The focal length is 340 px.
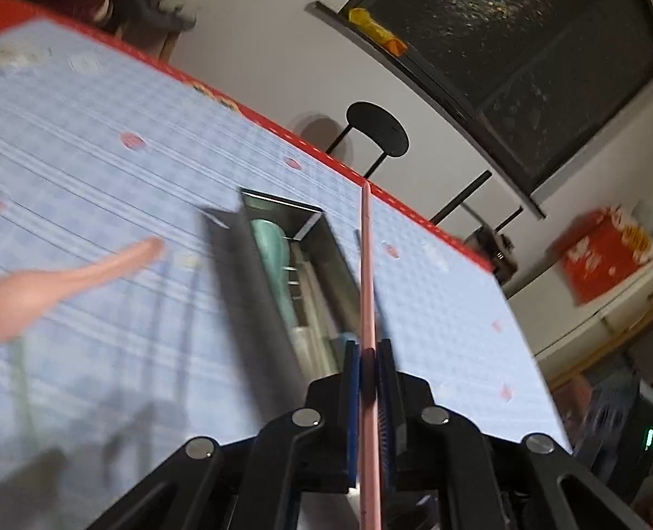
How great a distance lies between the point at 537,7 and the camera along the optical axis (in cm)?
92.2

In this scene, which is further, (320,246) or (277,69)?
(277,69)

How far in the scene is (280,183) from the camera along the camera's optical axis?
40.3 centimetres

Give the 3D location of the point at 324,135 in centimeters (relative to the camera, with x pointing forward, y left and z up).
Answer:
(126.2, 1.8, 50.7)

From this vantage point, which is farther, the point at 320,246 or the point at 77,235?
the point at 320,246

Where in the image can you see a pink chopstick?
[366,268]

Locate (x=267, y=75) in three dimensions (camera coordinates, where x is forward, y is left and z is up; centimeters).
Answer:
(106.6, 22.7, 67.4)

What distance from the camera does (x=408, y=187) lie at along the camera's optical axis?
1.47m

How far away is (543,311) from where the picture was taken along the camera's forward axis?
1653 mm

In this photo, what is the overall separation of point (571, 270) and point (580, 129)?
81.7 centimetres

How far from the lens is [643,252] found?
1198mm

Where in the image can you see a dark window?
(519, 38)

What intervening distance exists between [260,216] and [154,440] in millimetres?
207

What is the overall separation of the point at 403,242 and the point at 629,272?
162.7cm

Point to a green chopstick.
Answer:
(22, 384)

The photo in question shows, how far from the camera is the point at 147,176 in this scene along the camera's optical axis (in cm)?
26.6

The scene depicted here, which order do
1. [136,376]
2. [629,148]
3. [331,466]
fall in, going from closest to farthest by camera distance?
[331,466], [136,376], [629,148]

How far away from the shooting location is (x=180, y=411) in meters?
0.17

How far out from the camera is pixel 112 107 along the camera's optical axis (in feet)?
0.93

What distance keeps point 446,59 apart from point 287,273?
130.5 centimetres
